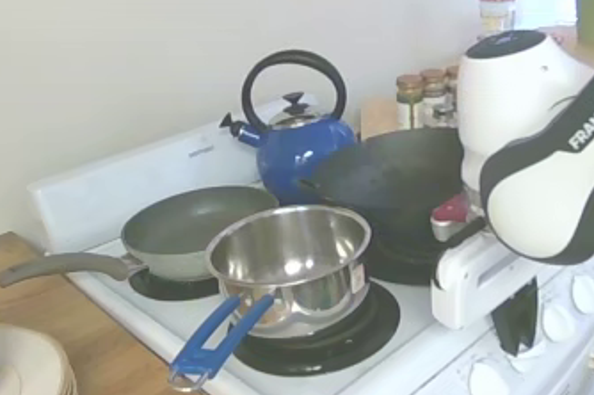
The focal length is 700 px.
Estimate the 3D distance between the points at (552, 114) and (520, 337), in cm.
29.4
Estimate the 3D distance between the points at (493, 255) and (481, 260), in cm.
1.7
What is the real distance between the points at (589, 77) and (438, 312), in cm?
25.4
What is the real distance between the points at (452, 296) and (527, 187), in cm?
18.4
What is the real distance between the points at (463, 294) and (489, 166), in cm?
16.4
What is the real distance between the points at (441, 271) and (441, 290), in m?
0.026
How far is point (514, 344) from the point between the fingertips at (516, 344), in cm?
2.3
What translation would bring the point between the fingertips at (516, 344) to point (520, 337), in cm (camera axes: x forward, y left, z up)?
-2.2, 0.1, 1.3
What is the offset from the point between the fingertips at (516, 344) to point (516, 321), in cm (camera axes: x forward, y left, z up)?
-3.6, 0.8, 3.4
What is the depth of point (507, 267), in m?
0.661
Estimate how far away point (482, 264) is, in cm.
63.2
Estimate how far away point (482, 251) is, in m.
0.629
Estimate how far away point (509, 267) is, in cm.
66.2
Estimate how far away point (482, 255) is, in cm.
62.9
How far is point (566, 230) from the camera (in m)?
0.473
